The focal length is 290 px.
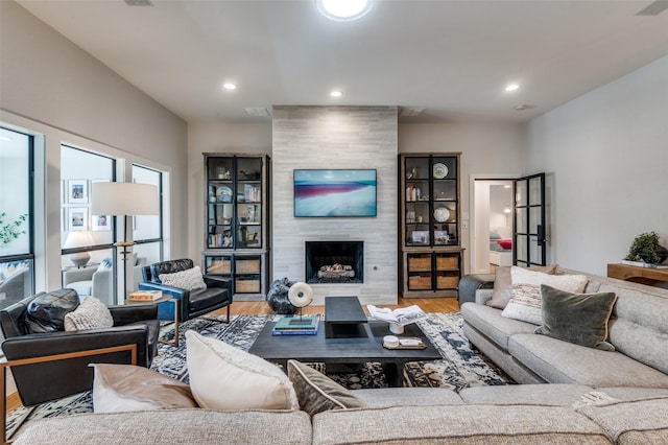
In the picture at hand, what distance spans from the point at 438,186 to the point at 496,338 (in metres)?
3.20

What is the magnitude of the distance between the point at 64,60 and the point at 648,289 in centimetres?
488

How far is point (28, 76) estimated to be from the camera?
223 cm

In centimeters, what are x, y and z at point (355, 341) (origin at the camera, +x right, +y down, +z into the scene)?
(15, 84, 208)

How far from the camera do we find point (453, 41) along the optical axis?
2658mm

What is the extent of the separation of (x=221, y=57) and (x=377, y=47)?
1547mm

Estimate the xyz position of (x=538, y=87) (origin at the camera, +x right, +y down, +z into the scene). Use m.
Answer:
(2.56, -1.70, 3.67)

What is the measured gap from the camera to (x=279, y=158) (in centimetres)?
427

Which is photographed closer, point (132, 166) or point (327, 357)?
point (327, 357)

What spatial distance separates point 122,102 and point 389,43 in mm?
3018

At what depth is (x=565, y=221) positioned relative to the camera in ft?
14.0

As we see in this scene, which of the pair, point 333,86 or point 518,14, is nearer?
point 518,14

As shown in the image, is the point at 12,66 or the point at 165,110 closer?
the point at 12,66

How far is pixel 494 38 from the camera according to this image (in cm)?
262

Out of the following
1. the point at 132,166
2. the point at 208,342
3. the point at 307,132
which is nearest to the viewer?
the point at 208,342

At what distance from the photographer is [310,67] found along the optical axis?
312 centimetres

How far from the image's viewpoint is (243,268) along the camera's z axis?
14.9 ft

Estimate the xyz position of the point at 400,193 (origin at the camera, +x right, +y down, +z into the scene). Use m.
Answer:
(1.08, -0.47, 4.78)

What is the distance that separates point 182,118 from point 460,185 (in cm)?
482

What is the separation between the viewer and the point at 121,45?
2699 millimetres

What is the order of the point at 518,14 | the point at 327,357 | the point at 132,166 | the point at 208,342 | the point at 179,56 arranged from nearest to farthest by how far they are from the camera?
the point at 208,342, the point at 327,357, the point at 518,14, the point at 179,56, the point at 132,166

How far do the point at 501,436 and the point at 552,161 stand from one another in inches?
200

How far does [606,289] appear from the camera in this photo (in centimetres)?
205
